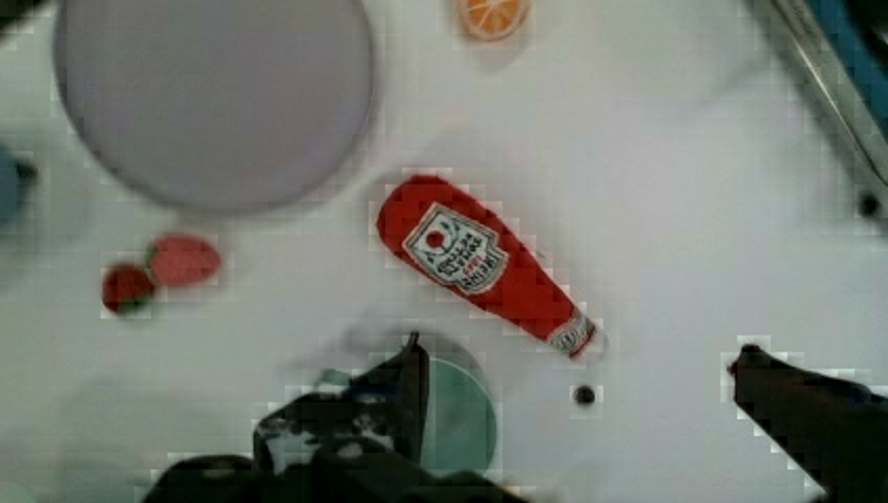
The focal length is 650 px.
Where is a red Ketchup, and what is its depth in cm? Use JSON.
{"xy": [445, 235], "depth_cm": 48.4}
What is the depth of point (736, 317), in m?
0.51
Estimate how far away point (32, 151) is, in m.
0.50
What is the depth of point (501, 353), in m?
0.51
